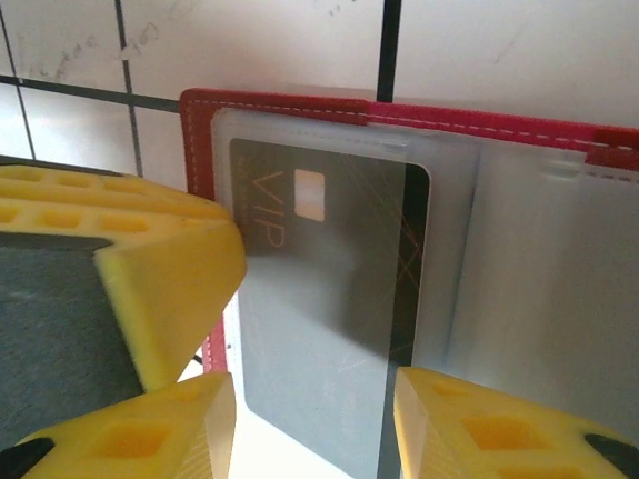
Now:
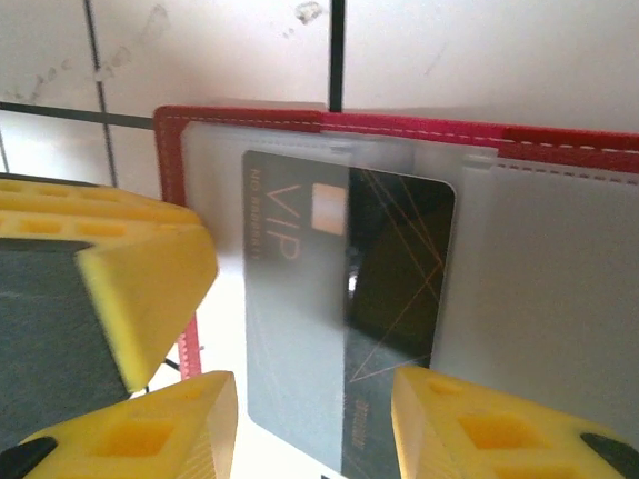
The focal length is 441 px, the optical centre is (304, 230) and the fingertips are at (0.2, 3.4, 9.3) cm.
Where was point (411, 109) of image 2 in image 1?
[476, 101]
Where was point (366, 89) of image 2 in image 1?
[422, 76]
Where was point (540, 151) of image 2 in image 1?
out of view
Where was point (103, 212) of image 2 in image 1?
[126, 205]
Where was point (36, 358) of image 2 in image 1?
[50, 362]
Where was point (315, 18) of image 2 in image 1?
out of view
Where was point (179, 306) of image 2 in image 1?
[205, 308]
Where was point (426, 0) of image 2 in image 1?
out of view
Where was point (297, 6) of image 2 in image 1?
out of view
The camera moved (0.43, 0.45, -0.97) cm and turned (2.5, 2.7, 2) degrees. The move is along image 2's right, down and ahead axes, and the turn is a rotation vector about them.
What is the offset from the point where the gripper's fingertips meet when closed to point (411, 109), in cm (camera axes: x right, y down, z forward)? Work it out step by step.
Match in image 1: (476, 101)
Lens distortion: small
With the camera's turn undone = (476, 101) rotated by (-2.5, -2.7, -2) degrees = (446, 118)
Parallax in x = 446 − 411 = 35 px
Pixels from centre = 446 − 304 = 142 px
Depth = (focal length × move right − pixels from centre × move ahead) / parallax = (441 × 0.43 − 142 × (-0.97)) / 35 = (189.63 − (-137.74)) / 35 = 327.37 / 35 = 9.4 cm
Right of the camera = (x − centre x) × depth / focal length = (411 − 304) × 9.4 / 441 = 2.3 cm
Down from the camera = (y − centre y) × depth / focal length = (109 − 230) × 9.4 / 441 = -2.6 cm
From the fingertips = (right, down, depth) − fingertips = (2.3, -2.6, 9.4) − (0.2, 3.4, 9.3) = (2.1, -6.0, 0.1) cm
Between the fingers? no
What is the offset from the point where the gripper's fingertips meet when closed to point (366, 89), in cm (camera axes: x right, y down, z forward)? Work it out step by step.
Match in image 1: (422, 76)
Lens distortion: small
With the camera's turn undone = (422, 76) rotated by (-2.5, -2.7, -2) degrees = (394, 95)
Parallax in x = 394 − 366 = 28 px
Pixels from centre = 394 − 304 = 90 px
Depth = (focal length × move right − pixels from centre × move ahead) / parallax = (441 × 0.43 − 90 × (-0.97)) / 28 = (189.63 − (-87.3)) / 28 = 276.93 / 28 = 9.9 cm
Right of the camera = (x − centre x) × depth / focal length = (366 − 304) × 9.9 / 441 = 1.4 cm
Down from the camera = (y − centre y) × depth / focal length = (89 − 230) × 9.9 / 441 = -3.2 cm
From the fingertips = (right, down, depth) − fingertips = (1.4, -3.2, 9.9) − (0.2, 3.4, 9.3) = (1.2, -6.6, 0.6) cm
Between the fingers? no
